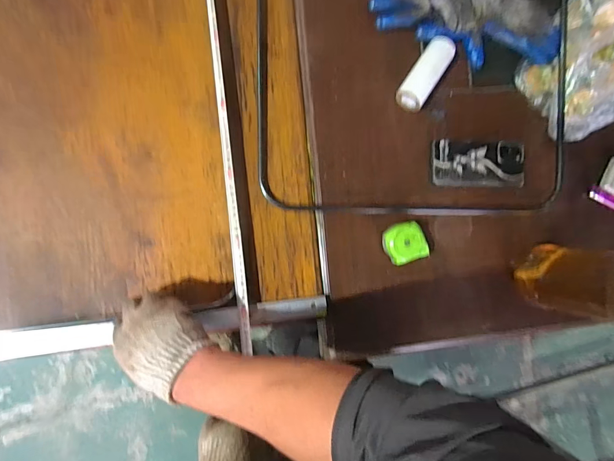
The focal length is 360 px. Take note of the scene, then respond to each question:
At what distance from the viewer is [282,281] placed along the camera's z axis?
544 mm

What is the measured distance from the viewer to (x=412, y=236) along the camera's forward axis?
1.782ft

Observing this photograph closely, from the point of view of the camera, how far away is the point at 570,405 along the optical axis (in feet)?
5.05

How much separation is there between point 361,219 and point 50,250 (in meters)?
0.46

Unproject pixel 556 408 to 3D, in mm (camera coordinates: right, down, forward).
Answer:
(1001, 717, 1531)

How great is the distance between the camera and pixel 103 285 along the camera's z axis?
0.50 metres

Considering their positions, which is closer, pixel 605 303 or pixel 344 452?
pixel 344 452

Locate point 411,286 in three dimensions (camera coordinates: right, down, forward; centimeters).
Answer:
(16.3, 8.8, 58.0)

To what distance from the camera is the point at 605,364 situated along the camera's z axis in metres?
1.55

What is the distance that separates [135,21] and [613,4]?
734 mm

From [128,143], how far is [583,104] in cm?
69.6

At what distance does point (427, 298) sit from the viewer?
58.9 cm

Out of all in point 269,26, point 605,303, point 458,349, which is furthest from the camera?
point 458,349

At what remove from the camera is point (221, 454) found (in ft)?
1.40

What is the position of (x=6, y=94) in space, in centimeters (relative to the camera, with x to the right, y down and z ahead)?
(-41.6, -18.8, 47.1)

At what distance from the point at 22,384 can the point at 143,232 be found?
1.10m

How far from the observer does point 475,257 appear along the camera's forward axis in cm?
60.0

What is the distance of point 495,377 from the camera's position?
4.795ft

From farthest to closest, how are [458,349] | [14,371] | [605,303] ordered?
[458,349] > [14,371] > [605,303]

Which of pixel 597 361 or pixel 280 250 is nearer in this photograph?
pixel 280 250

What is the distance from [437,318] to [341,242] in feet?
0.66

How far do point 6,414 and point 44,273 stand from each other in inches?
42.48
